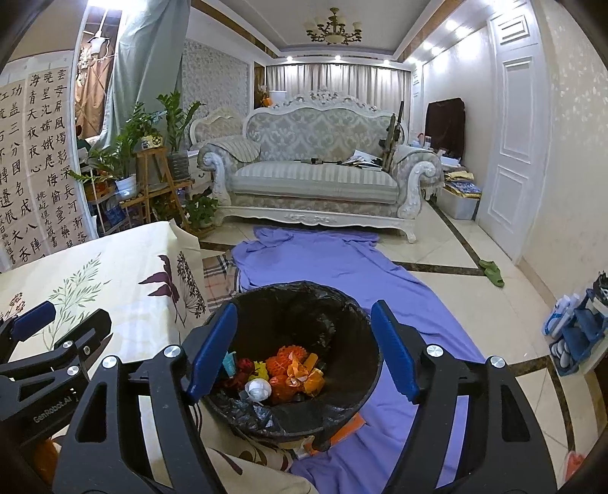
Question: how far past the collected trash at (289, 369) is the pale patterned sofa at (315, 171), depth-wise
[A] 0.89 meters [B] 0.63 meters [C] 1.27 meters
Answer: C

Question: what depth is the purple sheet at (331, 262) at
[A] 1.45 meters [B] 2.46 meters
Answer: A

Question: Compute the depth difference, the spot at (173, 170) minus the black-lined trash bin at (304, 300).
[A] 1.31 meters [B] 0.93 meters [C] 0.66 meters [D] 0.47 meters
Answer: B

Question: How far is the spot at (187, 278) from me, looking through this camera?
[A] 0.74 meters [B] 0.47 meters
Answer: B

